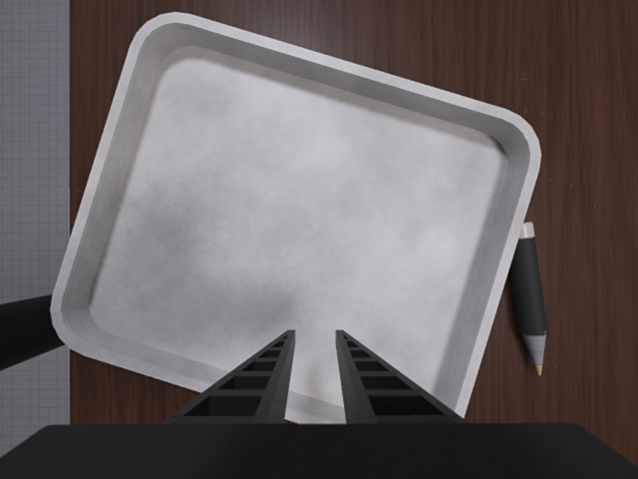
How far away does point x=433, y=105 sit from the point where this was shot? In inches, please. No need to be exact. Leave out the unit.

8

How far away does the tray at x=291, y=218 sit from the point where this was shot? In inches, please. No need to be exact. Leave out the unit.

9

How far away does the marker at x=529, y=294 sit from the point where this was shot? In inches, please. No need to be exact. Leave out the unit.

8

